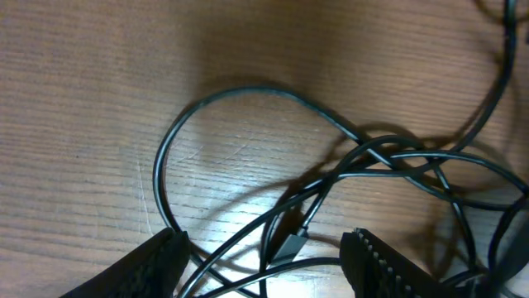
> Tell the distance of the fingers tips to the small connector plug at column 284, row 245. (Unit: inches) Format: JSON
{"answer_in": 3}
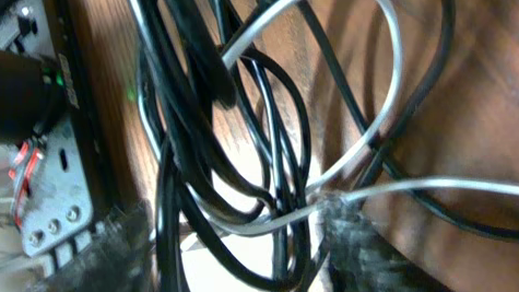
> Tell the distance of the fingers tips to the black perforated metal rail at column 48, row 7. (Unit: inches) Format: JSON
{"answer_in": 10}
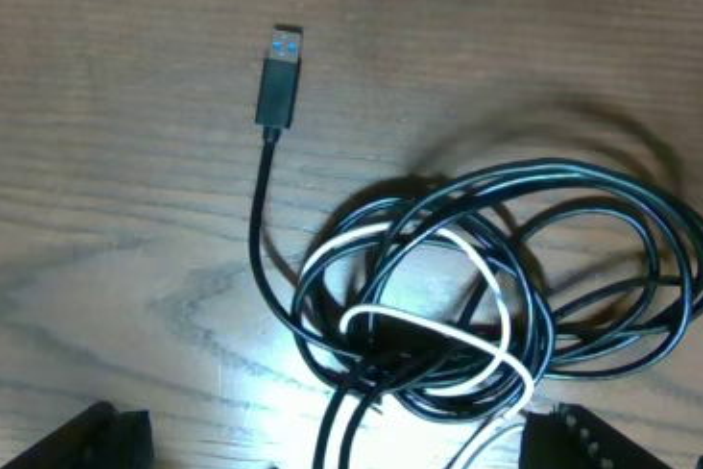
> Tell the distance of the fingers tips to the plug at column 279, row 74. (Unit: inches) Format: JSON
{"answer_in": 7}
